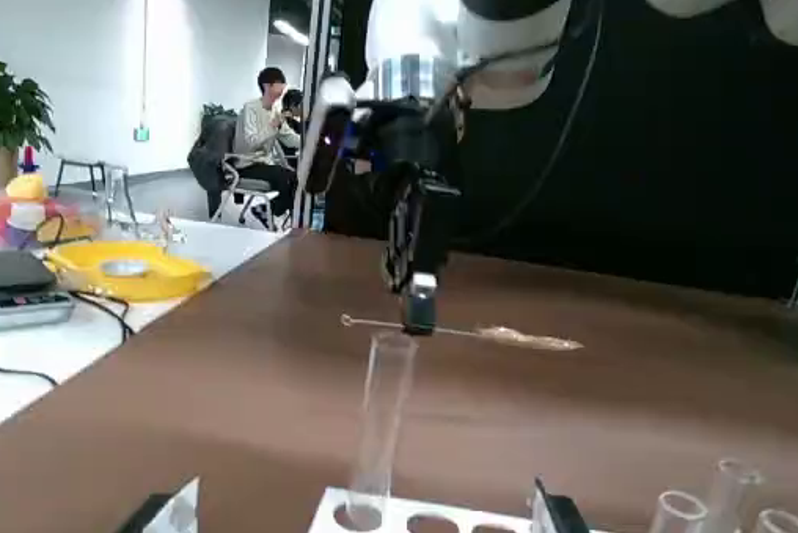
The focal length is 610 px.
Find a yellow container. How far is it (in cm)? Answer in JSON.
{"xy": [172, 277], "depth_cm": 83.1}
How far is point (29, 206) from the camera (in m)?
0.954
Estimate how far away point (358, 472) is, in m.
0.277
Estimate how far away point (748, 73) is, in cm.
125.6
